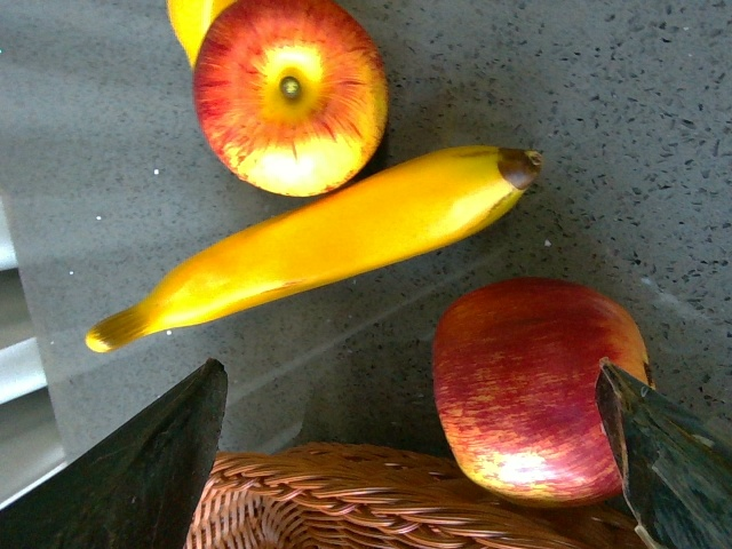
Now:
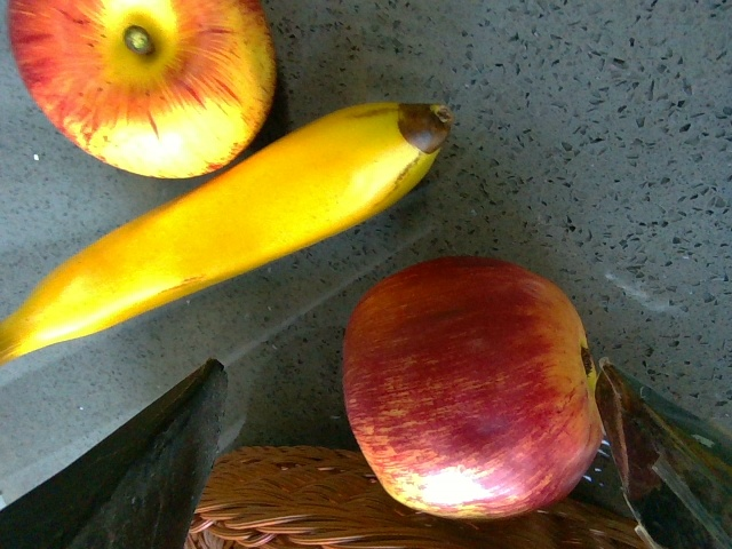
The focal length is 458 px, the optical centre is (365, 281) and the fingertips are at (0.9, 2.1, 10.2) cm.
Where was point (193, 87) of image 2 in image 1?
[329, 125]
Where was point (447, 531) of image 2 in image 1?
[514, 510]
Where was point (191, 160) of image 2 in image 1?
[316, 182]
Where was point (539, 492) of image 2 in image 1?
[603, 478]
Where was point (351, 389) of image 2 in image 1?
[443, 378]
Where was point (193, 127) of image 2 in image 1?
[324, 156]
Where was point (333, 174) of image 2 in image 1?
[437, 201]
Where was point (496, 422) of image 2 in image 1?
[571, 412]
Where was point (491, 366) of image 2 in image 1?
[568, 365]
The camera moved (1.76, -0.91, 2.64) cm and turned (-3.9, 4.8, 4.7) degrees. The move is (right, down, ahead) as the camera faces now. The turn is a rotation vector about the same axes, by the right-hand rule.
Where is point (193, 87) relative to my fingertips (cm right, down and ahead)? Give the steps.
Match in image 1: (329, 125)
Lens distortion: small
With the camera's turn undone = (329, 125) rotated by (3.9, -4.8, -4.7) degrees = (274, 93)
Disparity in x = 274 - 193 = 81 px
Pixels from centre = 274 - 365 = -91 px
Depth = (focal length * move right - pixels from centre * move ahead) / disparity = (458 * 1.76 - (-91) * 2.64) / 81 = (806.08 - (-240.24)) / 81 = 1046.32 / 81 = 12.9 cm
Right of the camera = (x - centre x) * depth / focal length = (193 - 365) * 12.9 / 458 = -4.8 cm
Down from the camera = (y - centre y) * depth / focal length = (87 - 281) * 12.9 / 458 = -5.5 cm
From the fingertips = (right, down, depth) - fingertips = (-4.8, -5.5, 12.9) - (0.9, 2.1, 10.2) = (-5.7, -7.6, 2.7) cm
Is that point where the fingertips would close? no
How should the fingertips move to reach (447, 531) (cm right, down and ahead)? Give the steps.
Match in image 1: (514, 510)
Lens distortion: small
With the camera's turn undone = (514, 510) rotated by (3.9, -4.8, -4.7) degrees = (485, 457)
Disparity in y = 457 - 531 = -74 px
Pixels from centre = 457 - 281 = 176 px
Depth = (focal length * move down - pixels from centre * move ahead) / disparity = (458 * (-0.91) - 176 * 2.64) / (-74) = (-416.78 - 464.64) / (-74) = -881.42 / (-74) = 11.9 cm
Right of the camera = (x - centre x) * depth / focal length = (447 - 365) * 11.9 / 458 = 2.1 cm
Down from the camera = (y - centre y) * depth / focal length = (531 - 281) * 11.9 / 458 = 6.5 cm
From the fingertips = (right, down, depth) - fingertips = (2.1, 6.5, 11.9) - (0.9, 2.1, 10.2) = (1.2, 4.4, 1.7) cm
Is that point where the fingertips would close? no
